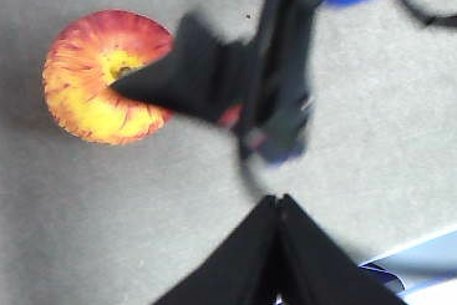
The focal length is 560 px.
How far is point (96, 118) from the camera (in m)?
0.289
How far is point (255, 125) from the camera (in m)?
0.225
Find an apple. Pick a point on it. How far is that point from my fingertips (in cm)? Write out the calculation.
Where the fingertips would meet: pixel (281, 234), depth ≈ 12.3 cm
Apple: pixel (108, 42), depth ≈ 29.3 cm
Ahead = object depth - fingertip depth = 29.3 - 12.3 = 17.0 cm
Right of the fingertips ≈ -8.8 cm
Down from the fingertips ≈ -5.9 cm
Distance = √(ahead² + right² + down²) = √(17.0² + (-8.8)² + (-5.9)²) = 20.0 cm
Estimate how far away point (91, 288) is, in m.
0.320
